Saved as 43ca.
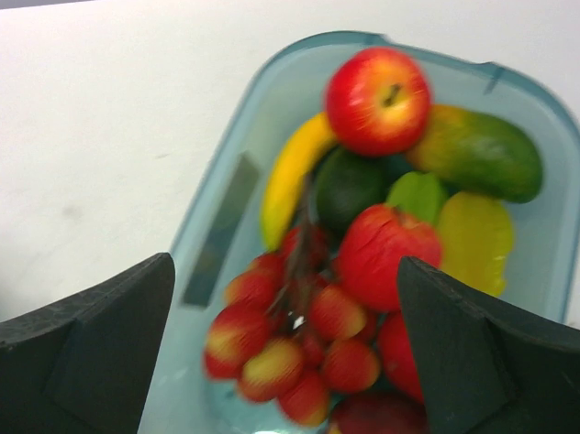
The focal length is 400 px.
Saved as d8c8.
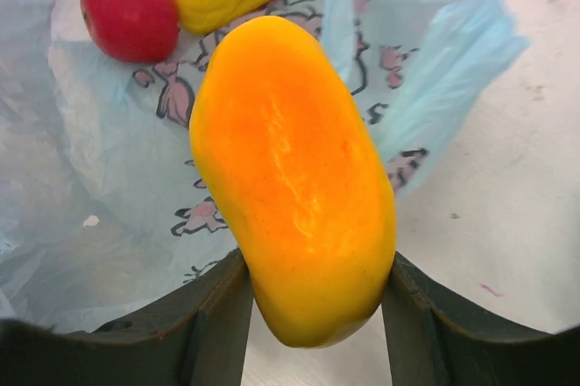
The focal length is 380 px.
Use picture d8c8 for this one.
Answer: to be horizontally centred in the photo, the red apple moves right.
